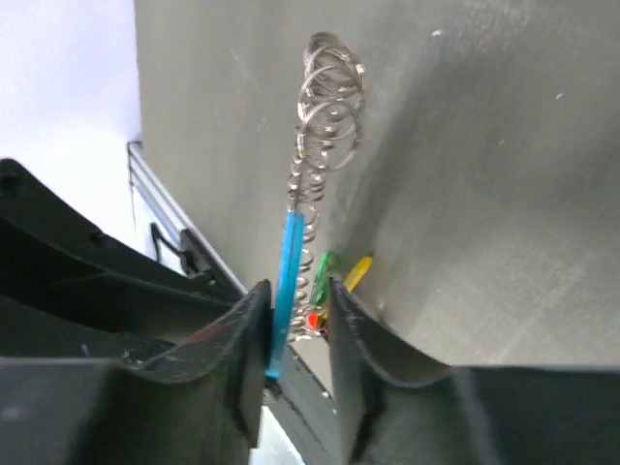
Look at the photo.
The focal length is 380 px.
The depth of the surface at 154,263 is 14.9 centimetres.
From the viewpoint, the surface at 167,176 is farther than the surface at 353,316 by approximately 40.1 centimetres.
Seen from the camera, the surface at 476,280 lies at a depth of 19.6 centimetres.
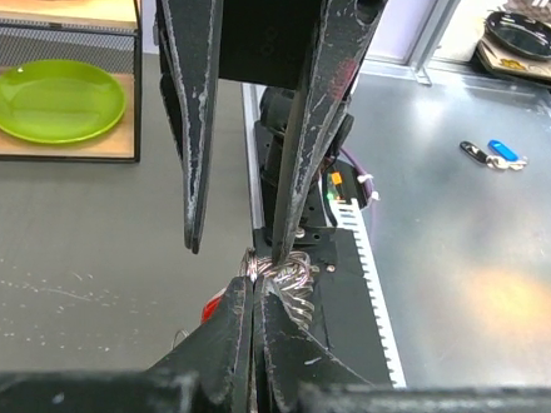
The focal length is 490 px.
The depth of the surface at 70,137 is 52.8 centimetres.
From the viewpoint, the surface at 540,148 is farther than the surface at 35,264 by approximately 31.5 centimetres.
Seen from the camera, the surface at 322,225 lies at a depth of 53.6 centimetres.
